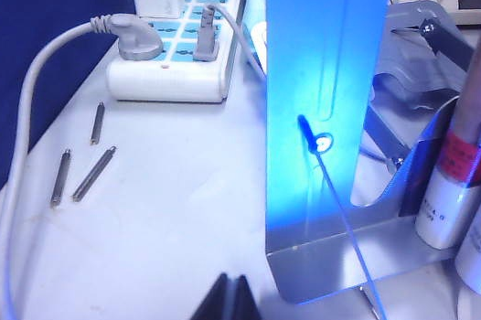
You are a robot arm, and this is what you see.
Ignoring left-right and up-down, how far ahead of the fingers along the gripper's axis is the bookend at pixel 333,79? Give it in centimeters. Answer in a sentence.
It's 8 centimetres.
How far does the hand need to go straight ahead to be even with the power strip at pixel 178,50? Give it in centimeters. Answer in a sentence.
The power strip at pixel 178,50 is 27 centimetres ahead.
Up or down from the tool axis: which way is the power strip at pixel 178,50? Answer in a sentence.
You'd move down.
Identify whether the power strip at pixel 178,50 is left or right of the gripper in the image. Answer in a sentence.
It's left for the power strip at pixel 178,50.
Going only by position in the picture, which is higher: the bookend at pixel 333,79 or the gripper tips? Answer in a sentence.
The bookend at pixel 333,79 is higher in the picture.
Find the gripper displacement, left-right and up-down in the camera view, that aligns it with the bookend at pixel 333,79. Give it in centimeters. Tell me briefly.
Just 3 centimetres right and 2 centimetres up.
